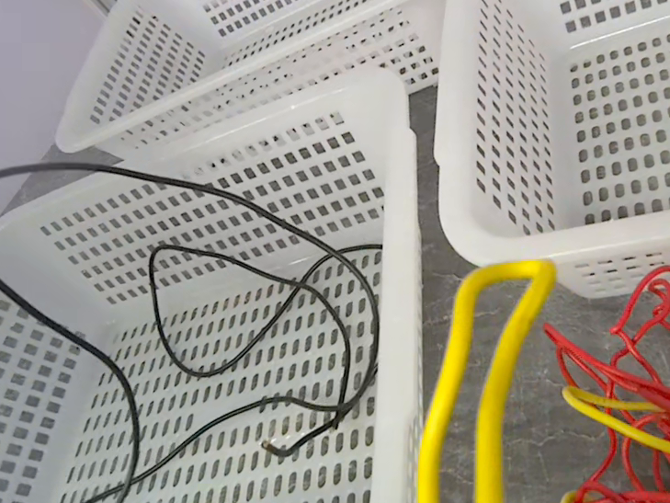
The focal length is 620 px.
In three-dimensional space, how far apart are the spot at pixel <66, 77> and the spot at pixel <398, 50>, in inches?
24 inches
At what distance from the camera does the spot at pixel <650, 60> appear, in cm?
37 centimeters
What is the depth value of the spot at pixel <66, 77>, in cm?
88 centimeters
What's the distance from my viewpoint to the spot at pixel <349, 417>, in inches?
14 inches
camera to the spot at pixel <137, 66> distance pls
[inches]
24 inches
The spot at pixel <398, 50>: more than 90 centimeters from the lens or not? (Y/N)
N
